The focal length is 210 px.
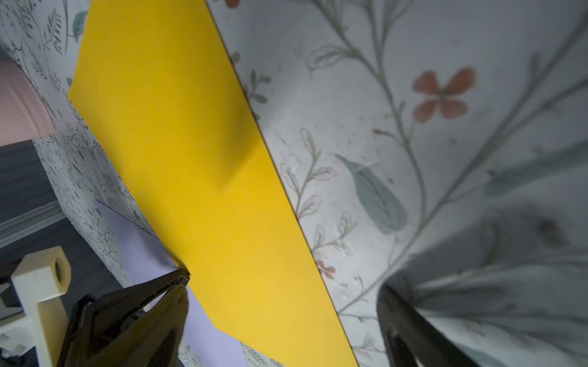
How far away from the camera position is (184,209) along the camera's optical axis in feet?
0.56

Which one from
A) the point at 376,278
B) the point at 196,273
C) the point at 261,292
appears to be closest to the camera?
the point at 376,278

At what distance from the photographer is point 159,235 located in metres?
0.24

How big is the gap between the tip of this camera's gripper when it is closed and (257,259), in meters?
0.05

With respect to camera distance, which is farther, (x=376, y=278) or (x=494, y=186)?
(x=376, y=278)

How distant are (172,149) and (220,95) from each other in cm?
6.5

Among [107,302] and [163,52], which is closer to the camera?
[163,52]

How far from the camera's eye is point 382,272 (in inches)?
3.51

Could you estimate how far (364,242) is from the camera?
0.09 meters

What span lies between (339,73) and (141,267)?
451mm

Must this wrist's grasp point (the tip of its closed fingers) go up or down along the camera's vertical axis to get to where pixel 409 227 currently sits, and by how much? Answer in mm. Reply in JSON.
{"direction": "up", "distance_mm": 35}

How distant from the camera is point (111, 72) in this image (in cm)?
14.0

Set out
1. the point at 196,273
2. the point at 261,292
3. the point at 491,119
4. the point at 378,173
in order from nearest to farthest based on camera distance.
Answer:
the point at 491,119 < the point at 378,173 < the point at 261,292 < the point at 196,273

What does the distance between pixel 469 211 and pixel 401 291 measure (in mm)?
44

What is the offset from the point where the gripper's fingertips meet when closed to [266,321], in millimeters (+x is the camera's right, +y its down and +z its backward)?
(-17, 64, -83)

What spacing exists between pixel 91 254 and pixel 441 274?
989mm

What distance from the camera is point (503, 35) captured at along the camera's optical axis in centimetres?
4.5

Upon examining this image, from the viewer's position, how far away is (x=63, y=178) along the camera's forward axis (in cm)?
41.4

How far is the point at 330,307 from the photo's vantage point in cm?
12.0

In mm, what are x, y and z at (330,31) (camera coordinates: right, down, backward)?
(14, -42, -62)

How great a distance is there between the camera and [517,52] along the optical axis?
0.147ft

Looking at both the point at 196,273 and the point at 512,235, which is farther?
the point at 196,273

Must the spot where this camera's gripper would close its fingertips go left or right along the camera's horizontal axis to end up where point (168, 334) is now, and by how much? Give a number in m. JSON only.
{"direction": "left", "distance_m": 0.046}

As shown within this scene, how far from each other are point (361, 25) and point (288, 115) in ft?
0.12

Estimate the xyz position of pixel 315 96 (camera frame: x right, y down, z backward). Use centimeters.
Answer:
(1.1, -2.7, -7.2)

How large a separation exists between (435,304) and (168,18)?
6.35 inches

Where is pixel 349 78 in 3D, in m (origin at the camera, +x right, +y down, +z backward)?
(0.020, -0.030, -0.064)
